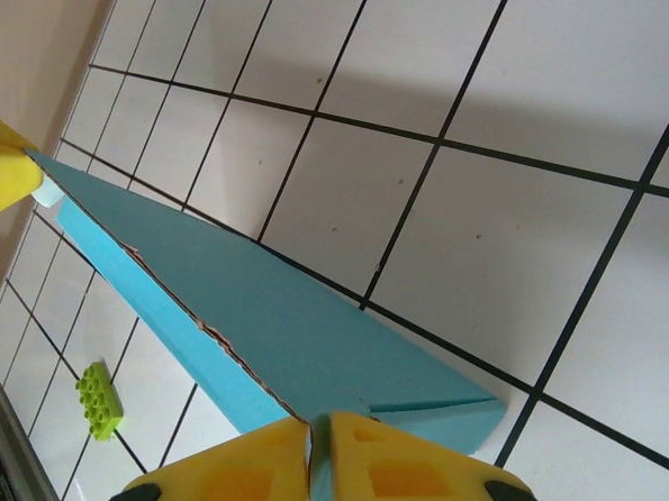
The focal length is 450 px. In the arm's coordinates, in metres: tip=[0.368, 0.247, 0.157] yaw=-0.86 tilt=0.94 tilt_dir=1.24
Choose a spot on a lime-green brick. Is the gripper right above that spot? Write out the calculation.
Lime-green brick: at (98, 398)
Going straight down, the gripper lands at: (467, 425)
Offset right in the image: about -0.321 m
Offset up in the image: about 0.022 m
Image right, in the arm's axes = (cos(yaw), sin(yaw)) = (cos(-0.86), sin(-0.86)) = (0.652, -0.758)
Image up, in the arm's axes = (-sin(yaw), cos(yaw)) = (0.758, 0.652)
Move = offset right * image right + offset up * image up = -0.321 * (0.652, -0.758) + 0.022 * (0.758, 0.652) = (-0.193, 0.258) m
New position = tip + move = (0.368, 0.247) + (-0.193, 0.258) = (0.175, 0.505) m
Distance to move = sqrt((-0.193)^2 + 0.258^2) = 0.322 m
Lined up (within 0.02 m)? 0.322 >= 0.02, so no
